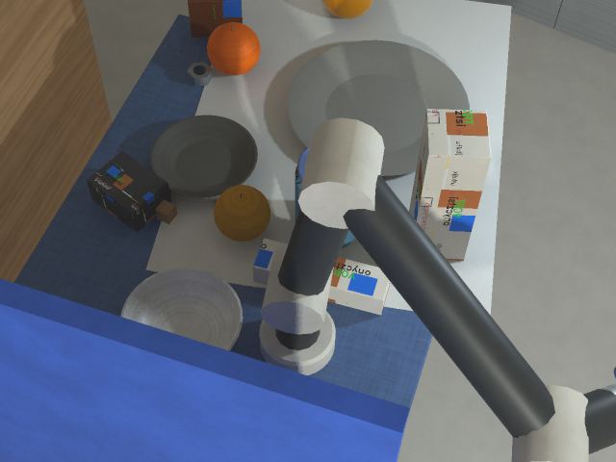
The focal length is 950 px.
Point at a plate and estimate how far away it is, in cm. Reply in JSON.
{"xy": [375, 95], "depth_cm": 140.1}
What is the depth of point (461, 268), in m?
1.234
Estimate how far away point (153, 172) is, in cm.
126.1
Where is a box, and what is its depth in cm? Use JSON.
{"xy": [128, 191], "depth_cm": 124.3}
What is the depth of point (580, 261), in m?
2.110
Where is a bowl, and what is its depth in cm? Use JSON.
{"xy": [188, 306], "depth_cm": 119.1}
